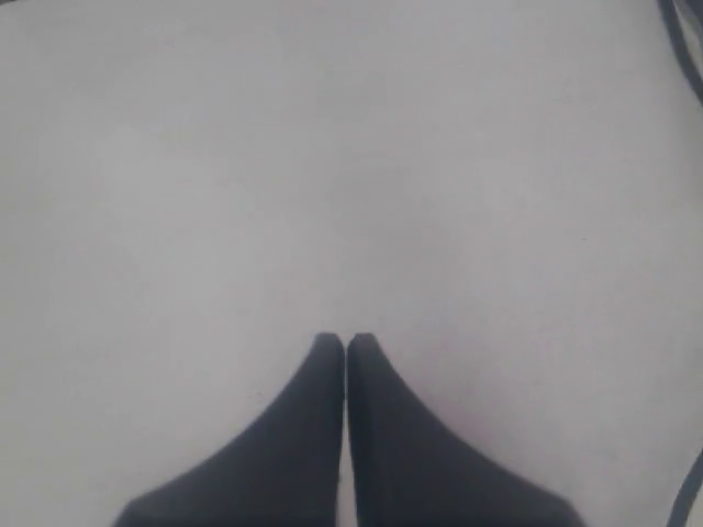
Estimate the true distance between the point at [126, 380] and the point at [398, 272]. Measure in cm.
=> Somewhere around 17.2 centimetres.
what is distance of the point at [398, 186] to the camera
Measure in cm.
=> 33.8 centimetres, roughly.
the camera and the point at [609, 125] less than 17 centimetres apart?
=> No.
